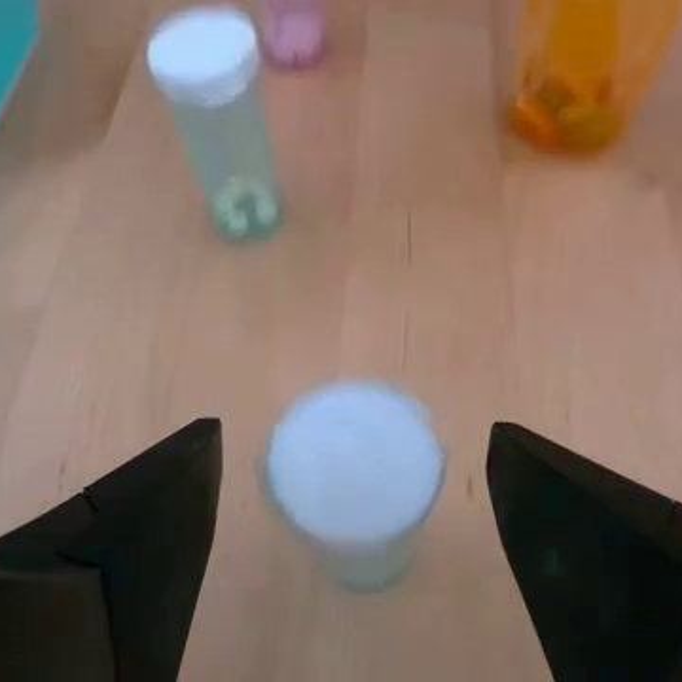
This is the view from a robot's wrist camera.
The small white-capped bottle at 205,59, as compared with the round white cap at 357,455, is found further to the left in the image.
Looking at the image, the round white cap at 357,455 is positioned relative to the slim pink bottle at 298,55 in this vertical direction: down.
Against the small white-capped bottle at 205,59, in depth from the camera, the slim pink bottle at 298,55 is farther.
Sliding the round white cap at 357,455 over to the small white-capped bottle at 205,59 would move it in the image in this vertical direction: up.
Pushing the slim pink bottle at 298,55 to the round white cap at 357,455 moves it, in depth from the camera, closer
